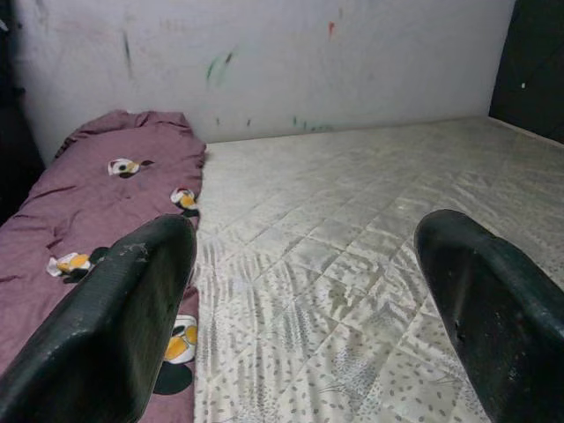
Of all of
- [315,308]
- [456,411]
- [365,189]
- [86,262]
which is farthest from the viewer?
[365,189]

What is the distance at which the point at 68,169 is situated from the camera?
102.1 cm

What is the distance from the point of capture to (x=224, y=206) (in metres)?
0.91

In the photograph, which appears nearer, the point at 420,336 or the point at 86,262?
the point at 420,336

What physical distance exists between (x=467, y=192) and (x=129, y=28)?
44.35 inches

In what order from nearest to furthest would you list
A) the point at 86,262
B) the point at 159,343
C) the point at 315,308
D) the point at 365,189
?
the point at 159,343 → the point at 315,308 → the point at 86,262 → the point at 365,189

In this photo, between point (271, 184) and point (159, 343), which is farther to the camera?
point (271, 184)

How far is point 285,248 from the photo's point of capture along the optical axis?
74.9cm

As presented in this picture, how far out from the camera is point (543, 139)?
1.24m

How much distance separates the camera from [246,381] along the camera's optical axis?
486mm

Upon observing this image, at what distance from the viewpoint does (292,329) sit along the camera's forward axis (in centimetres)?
56.2

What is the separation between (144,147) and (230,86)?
375 millimetres

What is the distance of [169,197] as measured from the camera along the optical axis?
89.5cm

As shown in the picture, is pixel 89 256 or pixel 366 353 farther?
pixel 89 256

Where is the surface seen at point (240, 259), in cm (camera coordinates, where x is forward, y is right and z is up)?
(72.1, -9.0, -9.8)

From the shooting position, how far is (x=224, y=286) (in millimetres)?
652

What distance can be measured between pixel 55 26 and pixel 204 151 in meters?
0.58

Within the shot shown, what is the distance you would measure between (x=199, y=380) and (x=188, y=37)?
1081 mm

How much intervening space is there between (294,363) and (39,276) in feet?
1.70

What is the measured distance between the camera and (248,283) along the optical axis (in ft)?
2.15

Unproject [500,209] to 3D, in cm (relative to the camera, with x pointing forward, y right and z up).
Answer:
(85.7, 51.5, 0.2)

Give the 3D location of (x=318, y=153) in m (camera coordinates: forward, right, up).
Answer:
(1.204, 0.111, 0.189)

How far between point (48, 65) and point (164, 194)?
0.66 m
